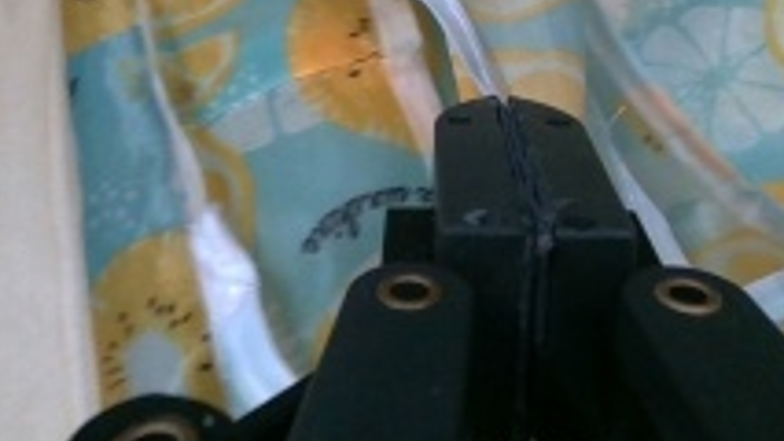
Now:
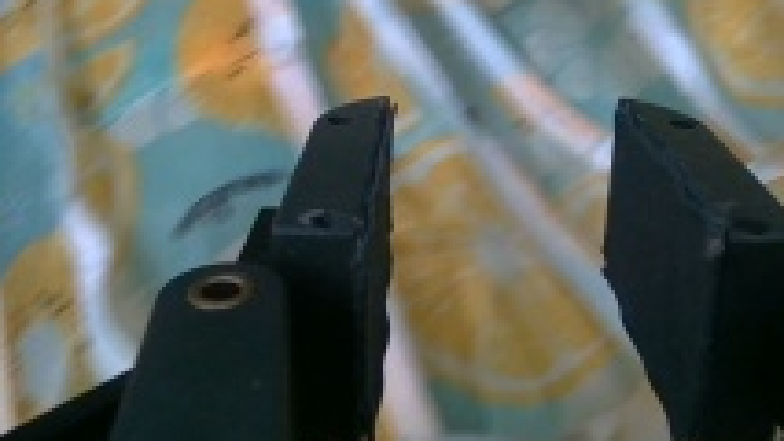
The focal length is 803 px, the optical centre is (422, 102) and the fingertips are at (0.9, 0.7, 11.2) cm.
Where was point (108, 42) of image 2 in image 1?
[205, 31]
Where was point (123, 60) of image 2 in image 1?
[225, 52]
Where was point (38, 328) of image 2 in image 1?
[148, 340]
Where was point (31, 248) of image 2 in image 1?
[135, 247]
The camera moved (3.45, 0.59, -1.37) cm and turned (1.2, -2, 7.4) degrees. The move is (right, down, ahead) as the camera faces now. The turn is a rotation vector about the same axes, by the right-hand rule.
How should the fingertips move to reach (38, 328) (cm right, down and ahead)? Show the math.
Match in image 1: (148, 340)
Lens distortion: small
With the camera's turn undone = (148, 340) rotated by (-1.2, 2, -7.4) degrees = (211, 387)
Shift in x = 211 - 38 = 173 px
Pixels from centre = 211 - 422 = -211 px
Depth = (focal length · move right - pixels from centre · move ahead) / shift = (803 · 3.45 - (-211) · (-1.37)) / 173 = (2770.35 - 289.07) / 173 = 2481.28 / 173 = 14.3 cm
Right of the camera = (x - centre x) · depth / focal length = (38 - 422) · 14.3 / 803 = -6.8 cm
Down from the camera = (y - centre y) · depth / focal length = (328 - 102) · 14.3 / 803 = 4.0 cm
From the fingertips = (right, down, depth) - fingertips = (-6.8, 4.0, 14.3) - (0.9, 0.7, 11.2) = (-7.7, 3.3, 3.1) cm
Would the fingertips close on that exact spot? no
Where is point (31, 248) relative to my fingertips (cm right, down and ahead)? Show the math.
Match in image 1: (135, 247)
Lens distortion: small
With the camera's turn undone = (135, 247) rotated by (-1.2, 2, -7.4) degrees = (187, 296)
Shift in x = 187 - 31 = 156 px
Pixels from centre = 187 - 422 = -235 px
Depth = (focal length · move right - pixels from centre · move ahead) / shift = (803 · 3.45 - (-235) · (-1.37)) / 156 = (2770.35 - 321.95) / 156 = 2448.4 / 156 = 15.7 cm
Right of the camera = (x - centre x) · depth / focal length = (31 - 422) · 15.7 / 803 = -7.6 cm
Down from the camera = (y - centre y) · depth / focal length = (248 - 102) · 15.7 / 803 = 2.9 cm
From the fingertips = (right, down, depth) - fingertips = (-7.6, 2.9, 15.7) - (0.9, 0.7, 11.2) = (-8.5, 2.2, 4.5) cm
Would the fingertips close on that exact spot? no
